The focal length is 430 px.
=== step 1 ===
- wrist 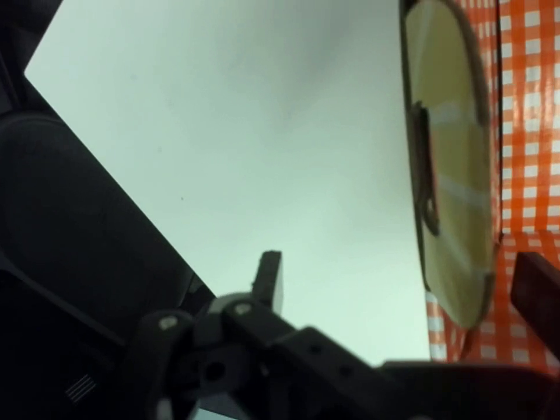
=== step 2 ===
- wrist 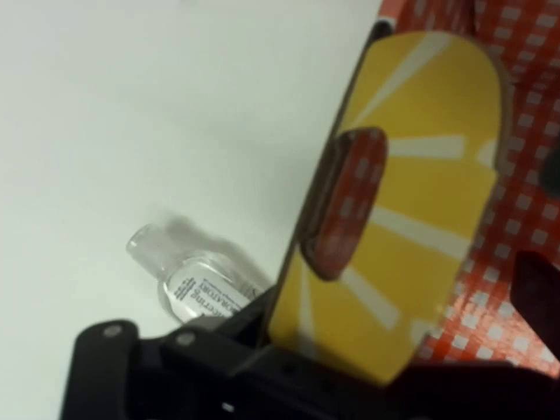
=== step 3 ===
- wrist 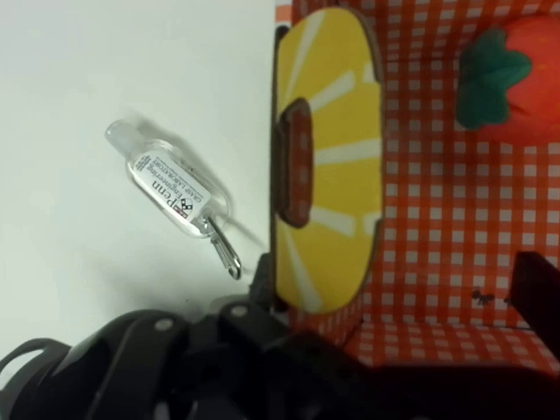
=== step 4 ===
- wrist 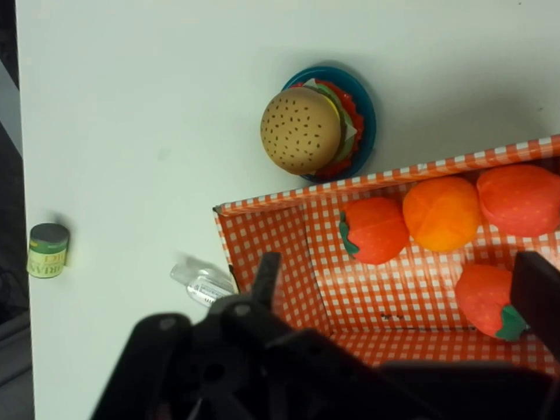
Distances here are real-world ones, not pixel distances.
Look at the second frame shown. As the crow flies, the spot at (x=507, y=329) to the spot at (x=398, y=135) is 13.1 cm.
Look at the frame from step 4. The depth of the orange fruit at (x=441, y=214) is 29.6 cm.
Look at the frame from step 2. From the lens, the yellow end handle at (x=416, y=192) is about 8.1 cm away.
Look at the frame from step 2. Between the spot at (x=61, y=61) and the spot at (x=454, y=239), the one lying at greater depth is the spot at (x=61, y=61).
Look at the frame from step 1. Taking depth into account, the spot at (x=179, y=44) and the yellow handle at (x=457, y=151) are 20.5 cm apart.
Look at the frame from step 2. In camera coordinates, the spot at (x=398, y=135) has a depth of 8.6 cm.
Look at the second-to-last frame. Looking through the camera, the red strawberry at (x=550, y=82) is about 16.6 cm away.
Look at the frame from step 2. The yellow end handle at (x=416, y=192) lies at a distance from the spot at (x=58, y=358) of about 25.0 cm.
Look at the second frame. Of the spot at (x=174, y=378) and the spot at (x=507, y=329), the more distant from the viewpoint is the spot at (x=507, y=329).
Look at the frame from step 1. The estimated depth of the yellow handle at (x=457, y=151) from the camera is 9.3 cm.
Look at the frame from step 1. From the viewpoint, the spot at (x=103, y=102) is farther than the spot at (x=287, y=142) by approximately 4.1 cm.
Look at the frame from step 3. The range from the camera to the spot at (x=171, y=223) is 30.5 cm.
